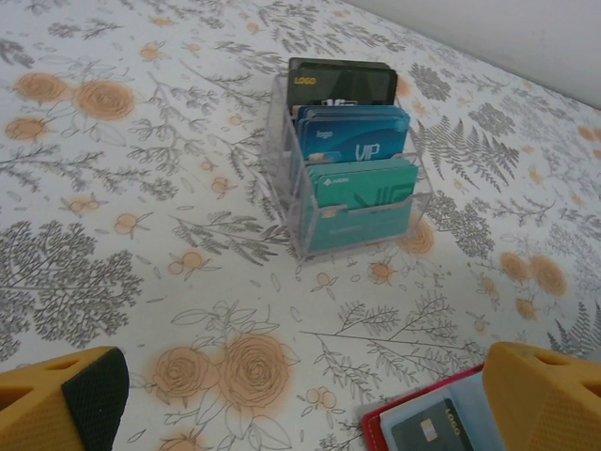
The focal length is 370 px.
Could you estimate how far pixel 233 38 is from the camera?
357 mm

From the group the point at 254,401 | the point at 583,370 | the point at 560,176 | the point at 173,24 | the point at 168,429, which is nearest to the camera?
the point at 583,370

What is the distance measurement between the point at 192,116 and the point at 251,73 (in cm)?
8.3

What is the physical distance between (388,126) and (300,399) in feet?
0.637

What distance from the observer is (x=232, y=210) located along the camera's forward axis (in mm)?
263

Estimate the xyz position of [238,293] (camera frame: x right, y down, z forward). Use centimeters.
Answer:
(-3.7, 4.3, 23.5)

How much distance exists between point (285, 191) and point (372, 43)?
279 millimetres

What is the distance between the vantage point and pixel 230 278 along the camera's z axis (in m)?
0.238

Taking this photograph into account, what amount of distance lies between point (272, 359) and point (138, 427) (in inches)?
3.08

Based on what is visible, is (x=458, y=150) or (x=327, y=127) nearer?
(x=327, y=127)

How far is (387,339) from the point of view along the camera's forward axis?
0.254 m

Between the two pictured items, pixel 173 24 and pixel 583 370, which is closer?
pixel 583 370

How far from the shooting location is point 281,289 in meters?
0.246

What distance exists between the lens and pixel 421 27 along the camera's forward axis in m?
0.549

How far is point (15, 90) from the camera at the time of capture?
25.2cm

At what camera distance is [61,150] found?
0.792 ft

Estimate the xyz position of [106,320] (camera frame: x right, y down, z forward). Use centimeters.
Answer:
(-10.5, 5.2, 20.2)

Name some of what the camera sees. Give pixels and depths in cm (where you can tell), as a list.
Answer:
- holder [376,423]: 21.7 cm
- clear rack [286,160]
- grey credit card [434,432]: 22.4 cm
